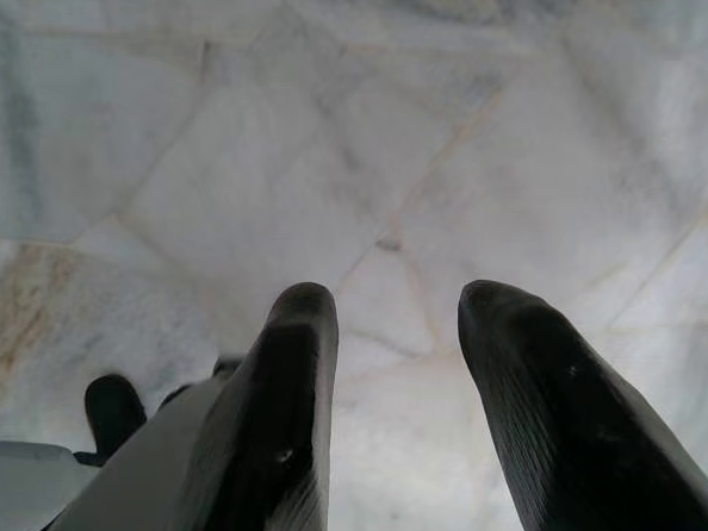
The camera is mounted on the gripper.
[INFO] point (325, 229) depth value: 67.4 centimetres.
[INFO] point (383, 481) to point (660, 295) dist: 45.1 centimetres.
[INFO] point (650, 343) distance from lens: 64.0 centimetres.
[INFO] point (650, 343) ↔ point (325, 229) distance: 46.2 centimetres.
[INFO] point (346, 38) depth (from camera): 68.1 centimetres.
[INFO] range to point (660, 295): 64.1 centimetres.
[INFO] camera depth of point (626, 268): 64.4 centimetres.
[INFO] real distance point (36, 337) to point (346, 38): 61.8 centimetres.
